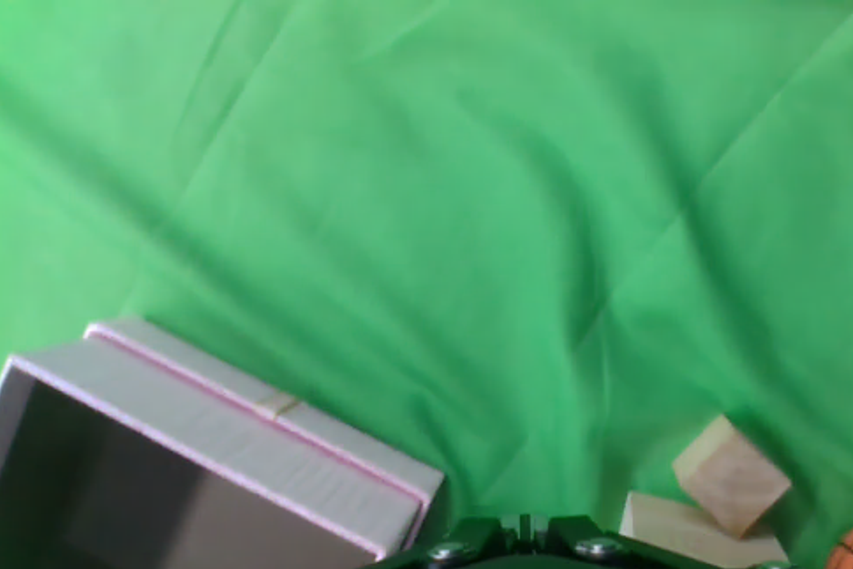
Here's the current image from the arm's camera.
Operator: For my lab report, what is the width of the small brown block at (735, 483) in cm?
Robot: 3.7
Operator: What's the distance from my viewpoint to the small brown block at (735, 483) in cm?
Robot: 30.8
